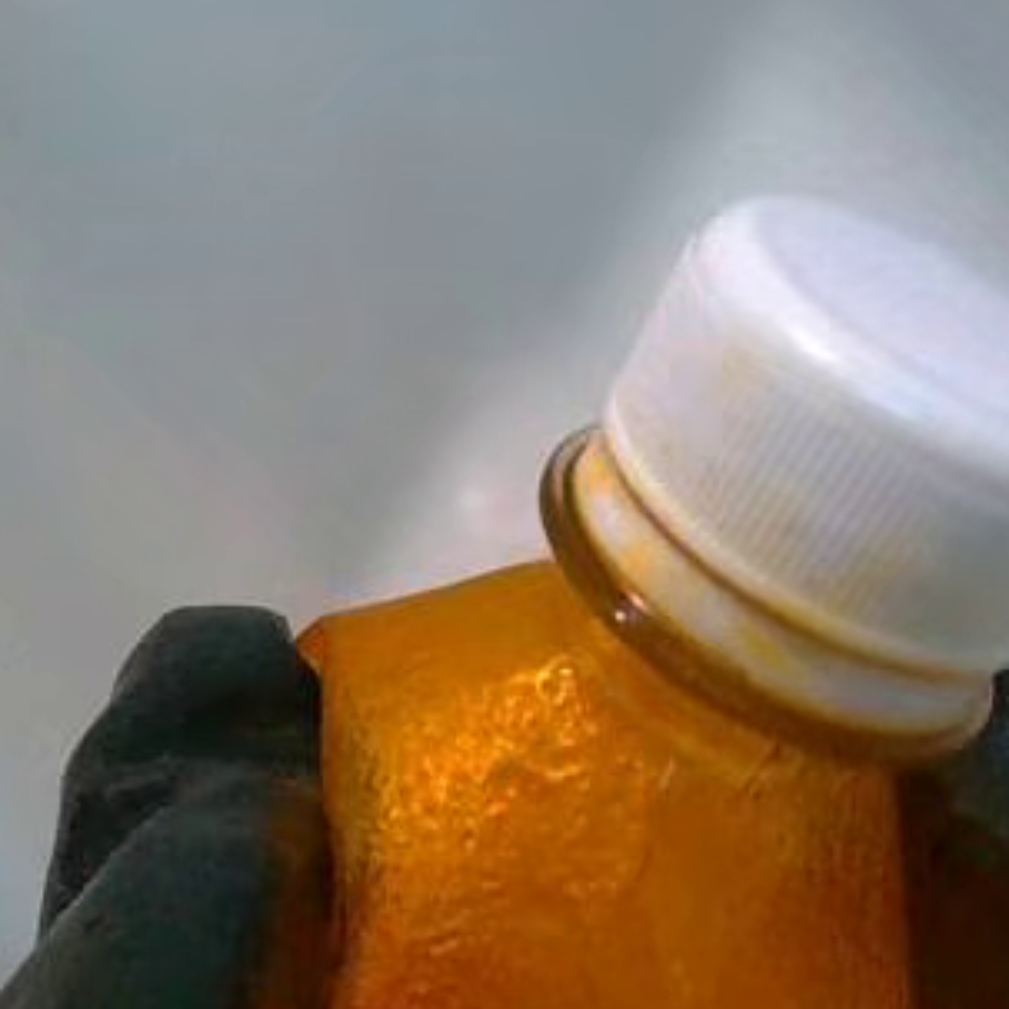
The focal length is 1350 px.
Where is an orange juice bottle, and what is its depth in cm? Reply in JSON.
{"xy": [624, 974], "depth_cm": 8.1}
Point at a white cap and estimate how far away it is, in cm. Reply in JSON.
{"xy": [877, 464], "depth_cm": 6.8}
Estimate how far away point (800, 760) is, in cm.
8.0
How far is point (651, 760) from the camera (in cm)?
7.9
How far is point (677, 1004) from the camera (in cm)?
8.2
